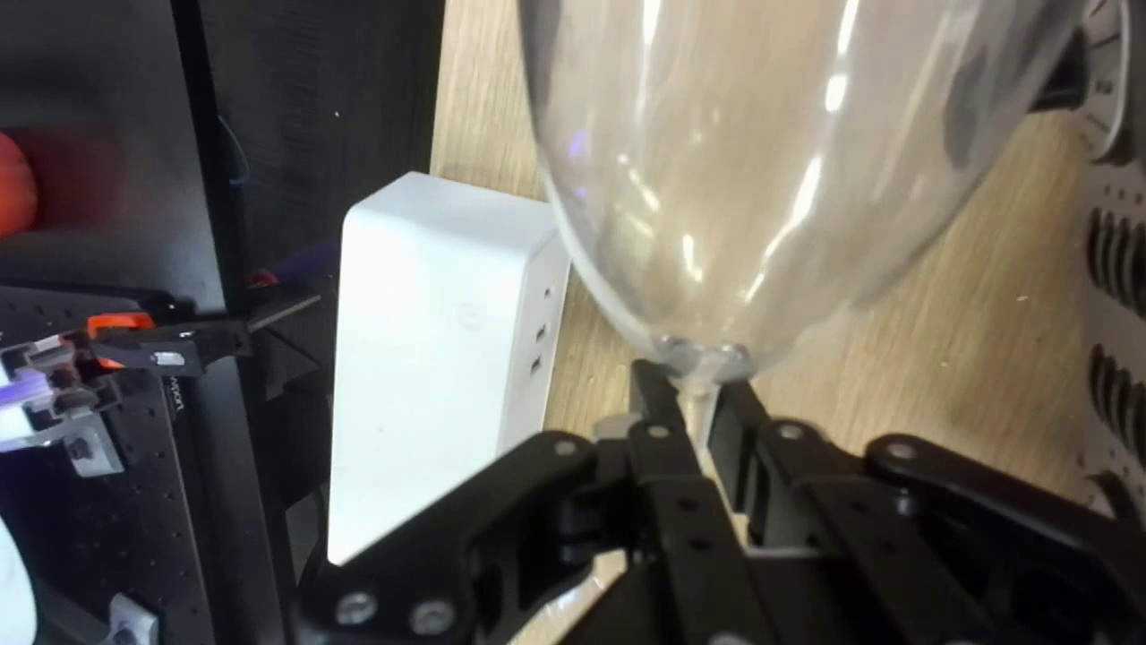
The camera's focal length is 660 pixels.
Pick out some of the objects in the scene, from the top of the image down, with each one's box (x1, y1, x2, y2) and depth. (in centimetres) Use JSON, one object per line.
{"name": "white rectangular box", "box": [328, 173, 569, 563], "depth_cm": 23.9}
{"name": "orange and black clamp", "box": [88, 313, 252, 377], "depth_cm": 30.2}

